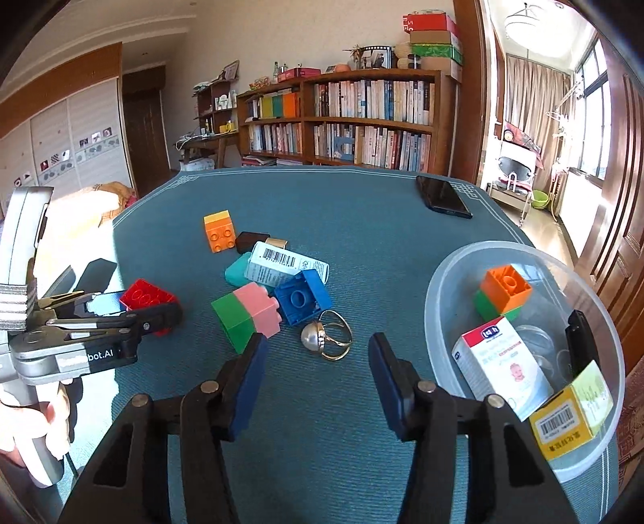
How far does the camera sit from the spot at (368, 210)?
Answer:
13.2 inches or so.
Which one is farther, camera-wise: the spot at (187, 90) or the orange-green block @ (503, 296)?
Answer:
It's the spot at (187, 90).
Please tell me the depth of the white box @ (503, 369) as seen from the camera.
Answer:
It's about 4.5 inches away.
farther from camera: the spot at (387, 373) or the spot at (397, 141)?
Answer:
It would be the spot at (397, 141).
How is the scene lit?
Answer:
Brightly, with daylight
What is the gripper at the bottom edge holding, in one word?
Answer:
Nothing
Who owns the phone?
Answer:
The photo can't show who the phone belongs to.
